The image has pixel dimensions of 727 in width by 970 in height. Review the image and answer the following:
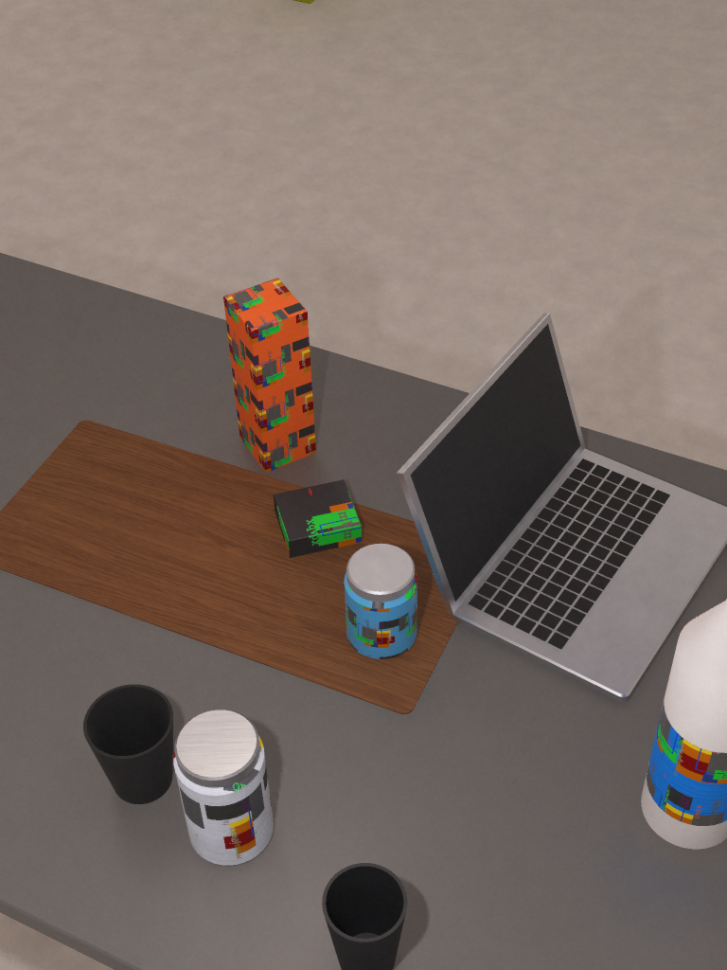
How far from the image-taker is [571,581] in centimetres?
141.8

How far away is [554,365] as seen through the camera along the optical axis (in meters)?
1.489

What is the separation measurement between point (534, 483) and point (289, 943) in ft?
1.904

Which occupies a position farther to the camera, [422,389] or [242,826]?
[422,389]

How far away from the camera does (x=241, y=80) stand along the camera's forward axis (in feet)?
12.346

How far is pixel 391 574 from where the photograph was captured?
1.306m

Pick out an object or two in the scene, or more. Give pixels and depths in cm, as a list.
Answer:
- jar (381, 601): 129.7 cm

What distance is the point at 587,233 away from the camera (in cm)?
319.4

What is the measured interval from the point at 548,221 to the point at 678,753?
2.289 meters

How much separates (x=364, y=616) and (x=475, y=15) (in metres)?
3.139

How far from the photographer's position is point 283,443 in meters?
1.549

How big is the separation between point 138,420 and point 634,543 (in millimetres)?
621

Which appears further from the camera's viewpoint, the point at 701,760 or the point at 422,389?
the point at 422,389

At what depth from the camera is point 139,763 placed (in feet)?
3.900

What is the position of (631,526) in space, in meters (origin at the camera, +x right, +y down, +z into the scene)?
(0.299, 0.046, 1.473)

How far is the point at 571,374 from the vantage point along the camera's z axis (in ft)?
9.265

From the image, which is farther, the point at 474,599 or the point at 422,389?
the point at 422,389

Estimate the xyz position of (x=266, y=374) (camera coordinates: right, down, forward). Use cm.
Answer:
(-10.7, -12.2, 146.7)
